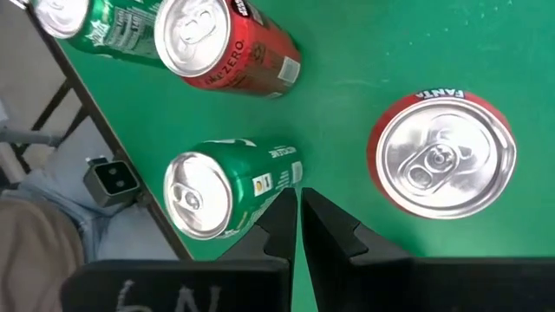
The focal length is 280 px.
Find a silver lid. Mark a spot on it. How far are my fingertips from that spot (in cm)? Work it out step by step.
Where the fingertips would meet: pixel (303, 202), depth ≈ 10.9 cm
Silver lid: pixel (197, 189), depth ≈ 17.6 cm
Forward = object depth − fingertip depth = 17.6 − 10.9 = 6.7 cm
Right of the fingertips ≈ -5.9 cm
Down from the fingertips ≈ 0.3 cm
Straight-line distance = √(forward² + right² + down²) = √(6.7² + (-5.9)² + 0.3²) = 8.9 cm
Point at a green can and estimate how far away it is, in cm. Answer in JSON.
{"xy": [226, 178], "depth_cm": 16.8}
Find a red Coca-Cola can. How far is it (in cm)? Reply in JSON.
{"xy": [224, 47], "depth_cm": 15.9}
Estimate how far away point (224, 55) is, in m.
0.16
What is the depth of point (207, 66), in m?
0.16
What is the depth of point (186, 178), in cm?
17.8
